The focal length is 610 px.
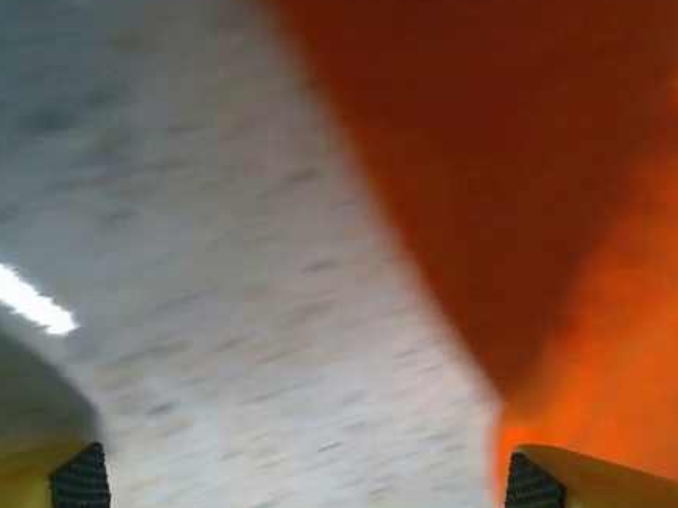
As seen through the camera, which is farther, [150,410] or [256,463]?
[256,463]

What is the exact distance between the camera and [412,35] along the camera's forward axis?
0.263 feet

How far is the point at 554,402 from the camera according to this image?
18.2 cm

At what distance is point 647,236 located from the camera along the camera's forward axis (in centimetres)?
14.8

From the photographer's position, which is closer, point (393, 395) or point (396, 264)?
point (396, 264)

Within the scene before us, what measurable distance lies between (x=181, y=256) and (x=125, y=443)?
37 millimetres

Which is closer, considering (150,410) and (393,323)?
(150,410)

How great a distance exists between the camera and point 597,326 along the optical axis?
165mm

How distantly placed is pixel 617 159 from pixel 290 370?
0.247 feet

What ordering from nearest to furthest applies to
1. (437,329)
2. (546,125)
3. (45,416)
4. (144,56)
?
(144,56) → (45,416) → (546,125) → (437,329)

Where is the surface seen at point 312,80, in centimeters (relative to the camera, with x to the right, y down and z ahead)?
(-0.3, -2.2, 7.6)

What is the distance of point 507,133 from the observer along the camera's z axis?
10.1 centimetres

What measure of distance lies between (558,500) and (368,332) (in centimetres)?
4.5

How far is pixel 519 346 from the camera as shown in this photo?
149mm

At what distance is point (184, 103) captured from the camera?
2.72 inches

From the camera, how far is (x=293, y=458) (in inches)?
4.99

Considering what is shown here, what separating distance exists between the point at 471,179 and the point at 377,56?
33mm

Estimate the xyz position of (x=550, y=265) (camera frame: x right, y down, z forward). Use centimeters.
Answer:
(4.5, 0.3, 13.4)

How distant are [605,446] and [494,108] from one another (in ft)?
0.611

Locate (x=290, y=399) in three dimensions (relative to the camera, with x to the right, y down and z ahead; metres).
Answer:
(-0.009, 0.027, 0.114)

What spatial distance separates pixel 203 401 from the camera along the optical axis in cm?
10.1

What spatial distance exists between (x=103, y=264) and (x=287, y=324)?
35mm

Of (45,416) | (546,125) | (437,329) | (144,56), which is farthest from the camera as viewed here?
(437,329)
